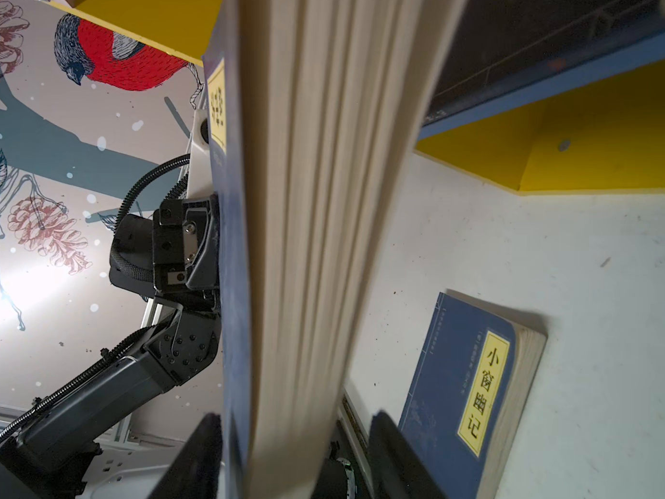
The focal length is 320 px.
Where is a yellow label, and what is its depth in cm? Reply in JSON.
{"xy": [487, 376], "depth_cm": 27.3}
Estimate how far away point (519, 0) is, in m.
0.149
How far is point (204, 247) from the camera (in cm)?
22.6
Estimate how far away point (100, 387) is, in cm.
33.5
